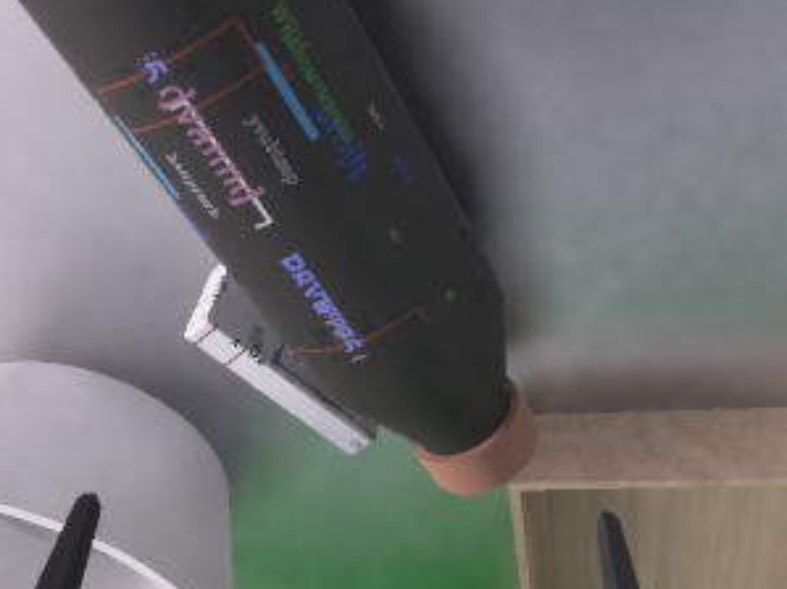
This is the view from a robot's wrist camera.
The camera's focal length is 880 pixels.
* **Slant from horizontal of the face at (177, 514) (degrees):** 75°
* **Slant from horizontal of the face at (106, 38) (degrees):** 11°
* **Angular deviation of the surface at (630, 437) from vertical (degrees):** 0°
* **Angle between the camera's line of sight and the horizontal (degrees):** 51°
